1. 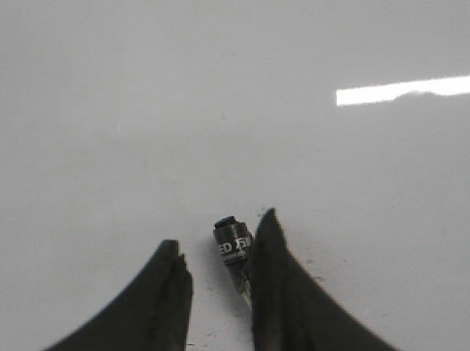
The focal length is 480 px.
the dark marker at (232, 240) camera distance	10 in.
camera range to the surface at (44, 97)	12 in.
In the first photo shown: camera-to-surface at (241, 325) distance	12 in.
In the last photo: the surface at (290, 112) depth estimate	11 in.
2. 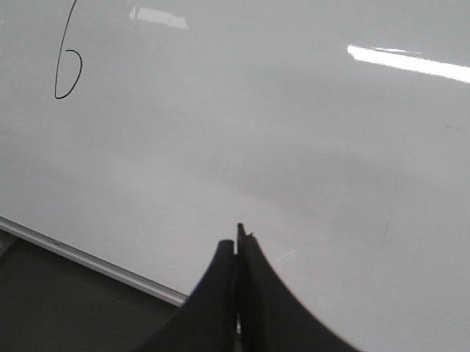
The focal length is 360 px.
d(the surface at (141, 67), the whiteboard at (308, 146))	7 in.
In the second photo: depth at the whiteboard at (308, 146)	13 in.
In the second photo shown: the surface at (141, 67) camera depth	14 in.
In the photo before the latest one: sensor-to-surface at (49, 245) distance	12 in.
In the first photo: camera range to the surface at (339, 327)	3 in.
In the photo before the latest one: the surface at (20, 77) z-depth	12 in.
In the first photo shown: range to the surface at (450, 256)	11 in.
